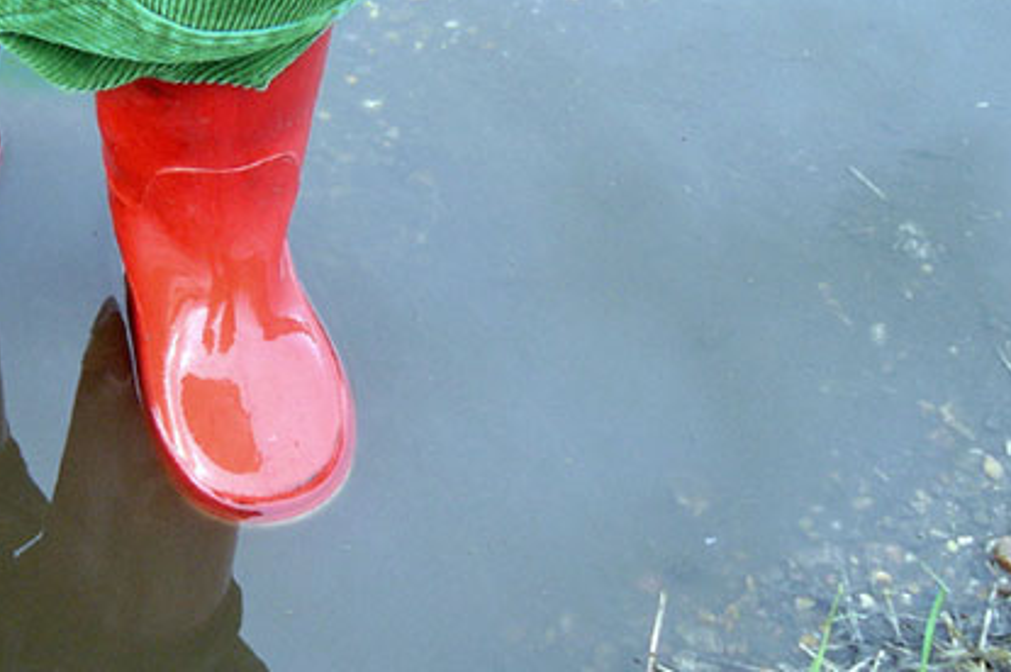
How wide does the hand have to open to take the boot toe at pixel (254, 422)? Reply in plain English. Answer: About 0.070m, judging by the image.
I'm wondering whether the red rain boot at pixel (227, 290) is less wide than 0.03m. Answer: no
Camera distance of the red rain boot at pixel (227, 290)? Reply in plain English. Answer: 0.816m or so.
